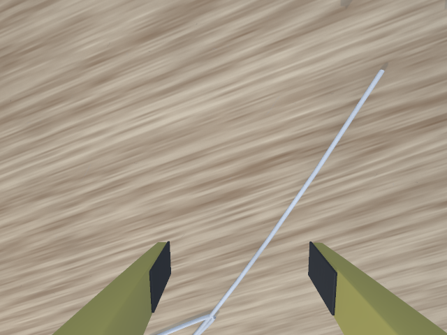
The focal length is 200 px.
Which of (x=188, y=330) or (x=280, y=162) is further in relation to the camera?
(x=188, y=330)

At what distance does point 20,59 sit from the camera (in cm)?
17.6

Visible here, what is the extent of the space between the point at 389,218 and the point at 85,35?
30.3 cm

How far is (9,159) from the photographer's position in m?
0.189

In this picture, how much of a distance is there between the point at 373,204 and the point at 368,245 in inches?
1.50

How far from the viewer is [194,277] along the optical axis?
195mm

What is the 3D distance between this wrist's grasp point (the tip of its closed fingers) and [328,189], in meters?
0.118

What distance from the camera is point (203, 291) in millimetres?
196

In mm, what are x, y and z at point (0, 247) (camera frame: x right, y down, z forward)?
(-219, 80, 201)

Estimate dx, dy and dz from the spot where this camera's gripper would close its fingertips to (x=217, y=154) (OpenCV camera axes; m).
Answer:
(-0.013, -0.055, 0.079)

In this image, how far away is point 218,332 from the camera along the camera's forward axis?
0.661 feet

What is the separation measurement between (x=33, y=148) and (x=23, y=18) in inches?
4.31

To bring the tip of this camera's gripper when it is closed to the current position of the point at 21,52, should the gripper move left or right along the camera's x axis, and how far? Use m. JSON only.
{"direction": "left", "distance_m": 0.181}

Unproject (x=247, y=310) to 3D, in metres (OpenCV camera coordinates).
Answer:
(0.023, 0.139, 0.197)

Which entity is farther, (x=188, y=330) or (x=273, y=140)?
(x=188, y=330)

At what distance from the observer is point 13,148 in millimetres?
187

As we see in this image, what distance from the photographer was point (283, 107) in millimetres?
170

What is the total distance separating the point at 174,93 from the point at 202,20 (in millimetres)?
61

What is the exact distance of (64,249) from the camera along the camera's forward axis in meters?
0.198

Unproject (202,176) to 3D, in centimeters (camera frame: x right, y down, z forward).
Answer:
(-1.8, 0.8, 18.2)

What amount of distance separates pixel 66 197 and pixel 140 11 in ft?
0.579

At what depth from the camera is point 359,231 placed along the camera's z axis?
0.594 ft

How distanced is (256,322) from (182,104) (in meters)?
0.216

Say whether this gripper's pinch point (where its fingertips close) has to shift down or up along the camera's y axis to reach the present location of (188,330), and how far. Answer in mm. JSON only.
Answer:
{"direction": "down", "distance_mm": 118}
